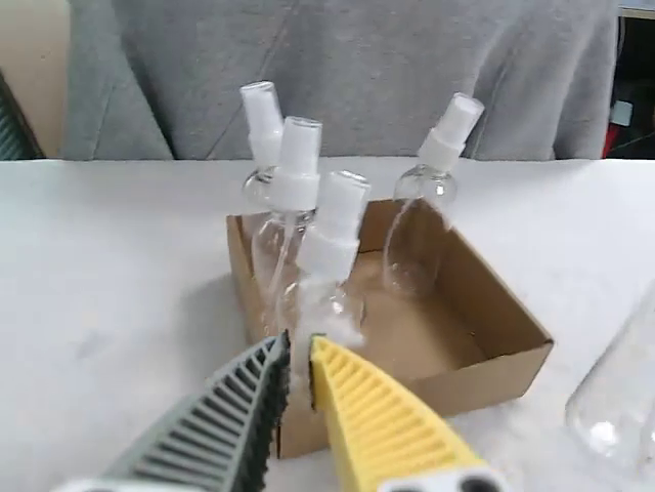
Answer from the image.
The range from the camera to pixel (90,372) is 10.8 inches.
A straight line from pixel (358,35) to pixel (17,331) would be 13.7 inches long.
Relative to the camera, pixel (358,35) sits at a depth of 16.1 inches.
